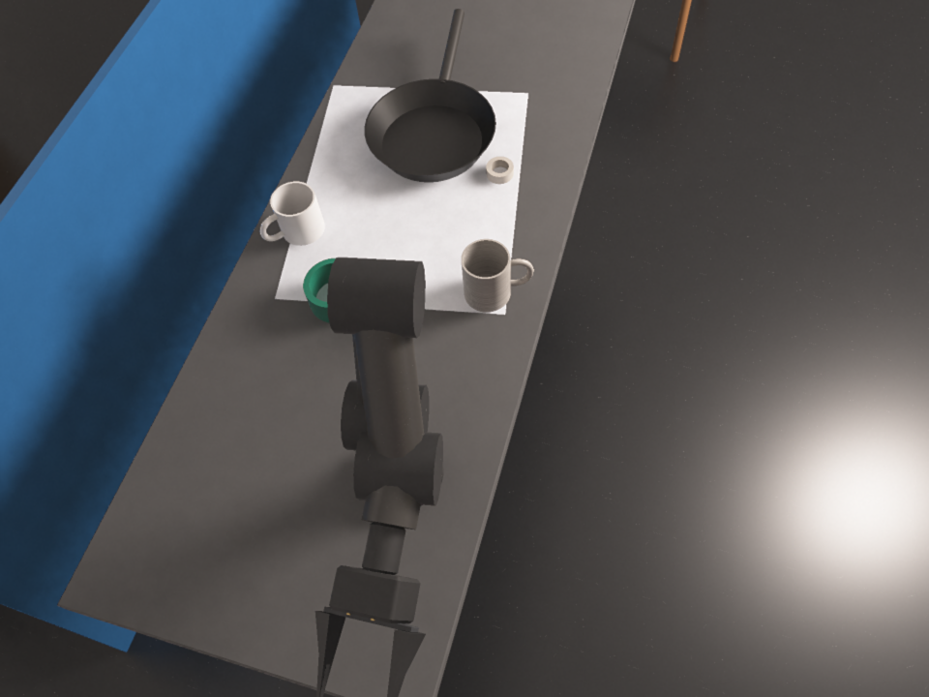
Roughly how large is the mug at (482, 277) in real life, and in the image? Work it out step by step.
Physical span ≈ 10.1 cm
Edges: (464, 297), (508, 251)
Span in pixels = √((508 - 464)² + (297 - 251)²) = 64 px
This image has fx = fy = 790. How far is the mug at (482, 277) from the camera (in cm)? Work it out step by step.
Depth = focal length × physical span / span in pixels = 790 × 10.1 / 64 = 124.7 cm
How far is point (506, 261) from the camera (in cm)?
124.8
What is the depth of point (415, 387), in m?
0.913
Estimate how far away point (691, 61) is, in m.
2.767
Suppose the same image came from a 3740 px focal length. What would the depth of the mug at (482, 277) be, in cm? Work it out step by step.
Depth = focal length × physical span / span in pixels = 3740 × 10.1 / 64 = 590.2 cm
